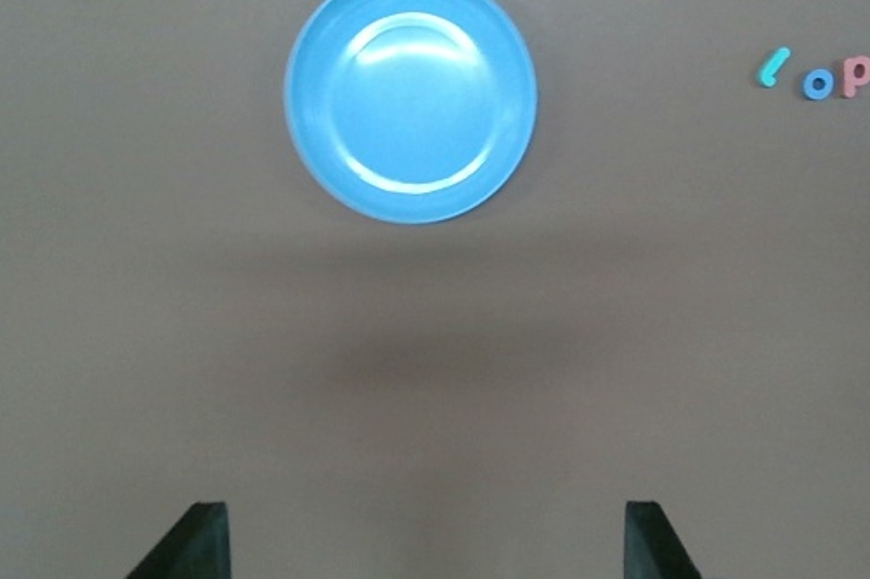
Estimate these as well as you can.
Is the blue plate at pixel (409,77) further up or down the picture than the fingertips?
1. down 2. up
2
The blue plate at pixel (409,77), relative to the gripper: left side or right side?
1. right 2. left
2
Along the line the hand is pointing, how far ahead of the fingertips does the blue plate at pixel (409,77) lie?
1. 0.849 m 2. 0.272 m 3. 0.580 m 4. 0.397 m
4
